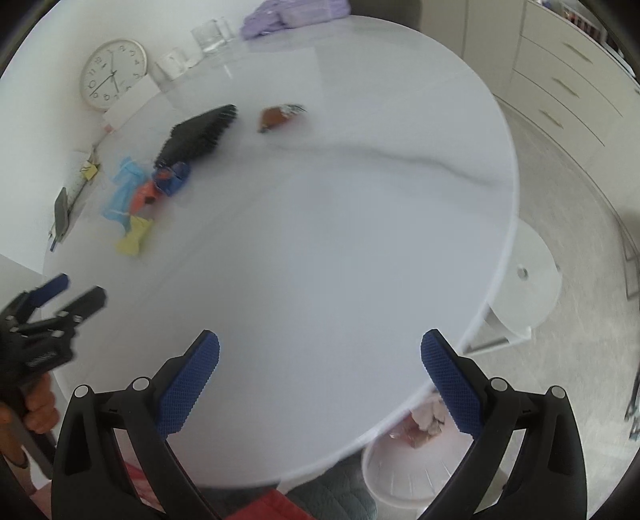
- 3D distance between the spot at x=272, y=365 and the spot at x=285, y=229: 0.124 meters.
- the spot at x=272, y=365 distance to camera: 0.193 meters.
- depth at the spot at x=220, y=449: 0.174 meters.
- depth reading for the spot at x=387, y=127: 0.251 meters.
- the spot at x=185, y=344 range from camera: 0.215 meters.
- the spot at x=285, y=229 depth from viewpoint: 0.231 meters.
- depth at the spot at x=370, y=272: 0.202 meters.
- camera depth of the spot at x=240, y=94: 0.345 meters.
